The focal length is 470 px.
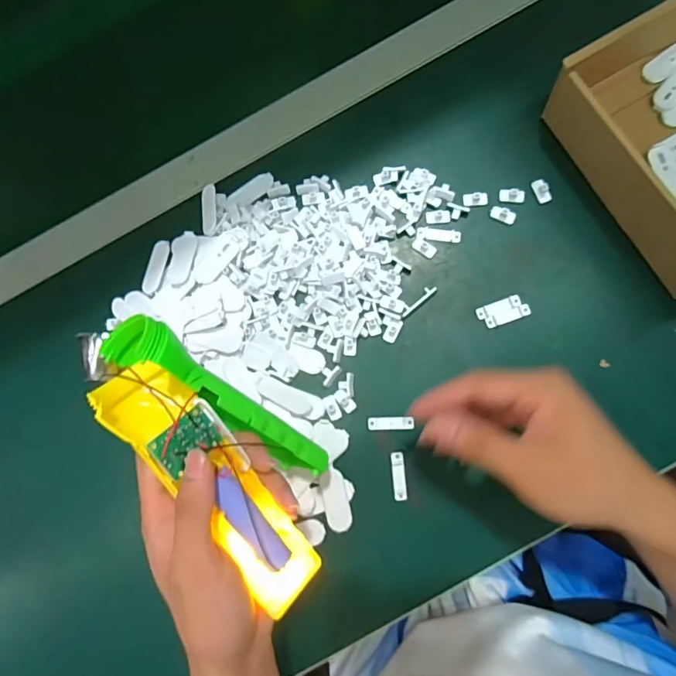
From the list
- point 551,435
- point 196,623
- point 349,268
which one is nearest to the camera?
point 196,623

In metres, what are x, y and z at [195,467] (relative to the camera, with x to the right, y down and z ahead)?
(-0.074, 0.067, 0.245)

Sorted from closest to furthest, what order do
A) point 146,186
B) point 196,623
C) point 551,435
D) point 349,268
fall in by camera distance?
1. point 196,623
2. point 551,435
3. point 349,268
4. point 146,186

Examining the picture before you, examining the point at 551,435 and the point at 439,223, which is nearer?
the point at 551,435

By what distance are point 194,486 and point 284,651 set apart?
21.8cm

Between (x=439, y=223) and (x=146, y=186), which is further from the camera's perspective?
(x=146, y=186)

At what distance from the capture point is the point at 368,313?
1.310 feet

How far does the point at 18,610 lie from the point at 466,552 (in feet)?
1.275

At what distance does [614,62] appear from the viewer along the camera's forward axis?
38.2cm

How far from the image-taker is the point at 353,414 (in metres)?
0.393

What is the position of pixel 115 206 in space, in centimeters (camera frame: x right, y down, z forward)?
(-21.3, -12.6, 45.4)

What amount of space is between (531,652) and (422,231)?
325mm

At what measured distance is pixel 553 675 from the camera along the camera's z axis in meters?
0.307

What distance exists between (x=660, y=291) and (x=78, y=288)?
501mm

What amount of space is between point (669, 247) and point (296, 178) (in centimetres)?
30.3

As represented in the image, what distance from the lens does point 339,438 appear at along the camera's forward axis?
391mm

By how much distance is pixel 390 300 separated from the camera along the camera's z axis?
1.311ft

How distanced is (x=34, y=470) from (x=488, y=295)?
0.438 m

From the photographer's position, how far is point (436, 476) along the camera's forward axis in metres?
0.378

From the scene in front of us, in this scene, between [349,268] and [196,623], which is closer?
[196,623]

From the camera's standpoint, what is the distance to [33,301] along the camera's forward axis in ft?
1.430

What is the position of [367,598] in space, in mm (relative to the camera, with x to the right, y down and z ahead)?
(23, 205, 374)

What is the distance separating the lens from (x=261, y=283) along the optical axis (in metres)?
0.403
